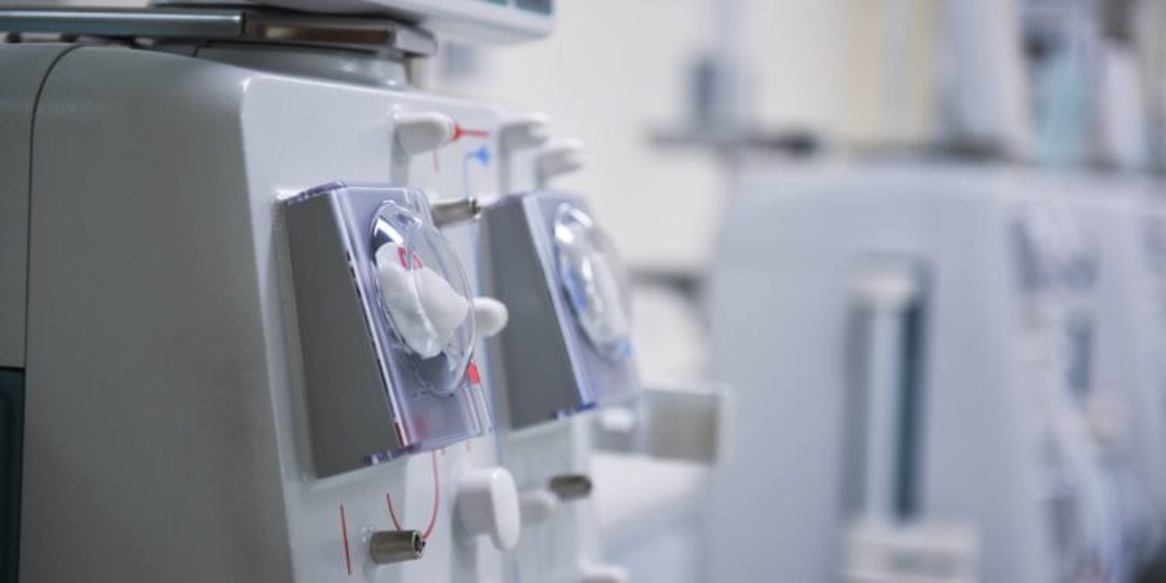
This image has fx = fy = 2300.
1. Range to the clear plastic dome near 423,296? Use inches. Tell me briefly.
Maybe 44.4 inches.
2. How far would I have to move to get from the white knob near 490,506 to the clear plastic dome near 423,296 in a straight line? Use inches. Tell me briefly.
It's about 6.0 inches.
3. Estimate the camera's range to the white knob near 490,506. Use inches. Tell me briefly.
48.3 inches from the camera.
